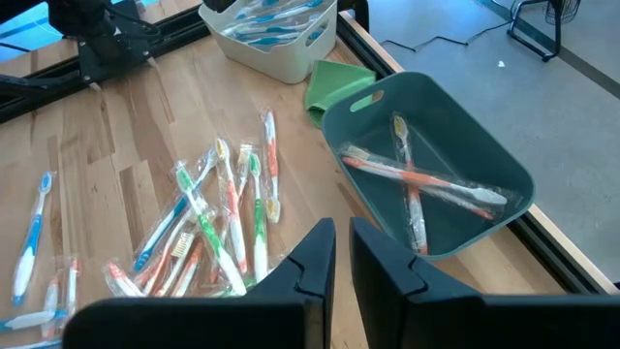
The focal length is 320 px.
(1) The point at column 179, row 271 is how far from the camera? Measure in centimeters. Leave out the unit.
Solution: 36.1
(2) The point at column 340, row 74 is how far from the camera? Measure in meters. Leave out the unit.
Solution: 0.471
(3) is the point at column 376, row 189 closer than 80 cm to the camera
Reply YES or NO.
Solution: YES
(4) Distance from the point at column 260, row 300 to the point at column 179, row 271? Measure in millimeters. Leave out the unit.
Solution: 373
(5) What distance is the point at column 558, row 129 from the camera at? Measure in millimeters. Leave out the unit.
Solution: 1329
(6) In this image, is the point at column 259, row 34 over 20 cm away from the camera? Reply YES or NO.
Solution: YES
